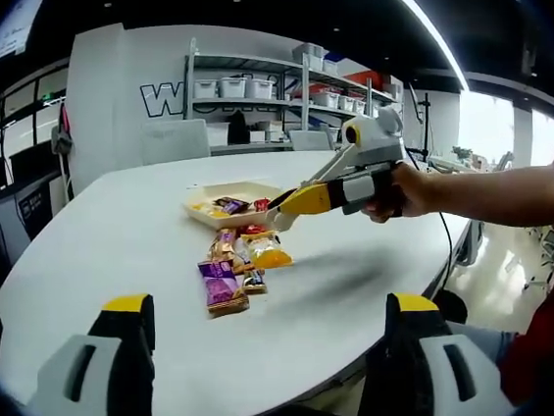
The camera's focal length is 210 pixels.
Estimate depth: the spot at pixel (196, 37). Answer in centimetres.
198.9 centimetres.
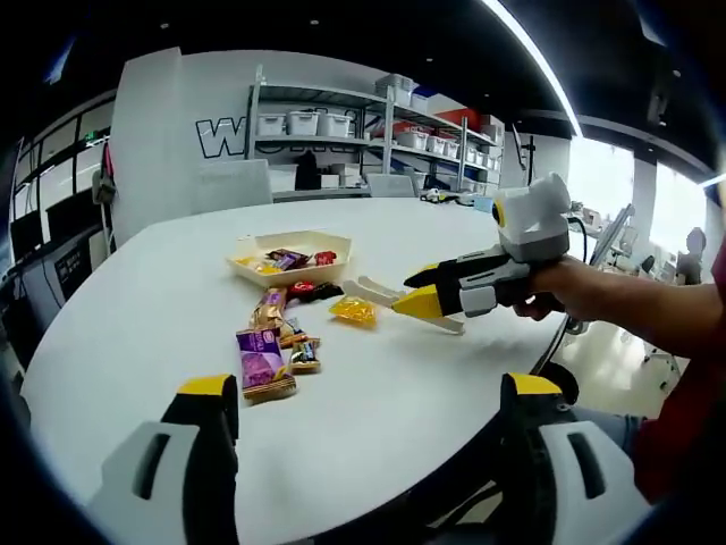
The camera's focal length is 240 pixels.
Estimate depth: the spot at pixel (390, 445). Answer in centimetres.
12.8 centimetres.
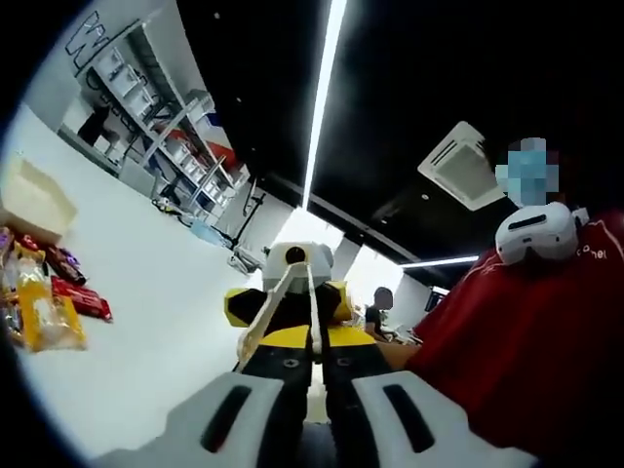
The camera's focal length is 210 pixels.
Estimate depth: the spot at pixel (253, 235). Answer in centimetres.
531.6 centimetres.
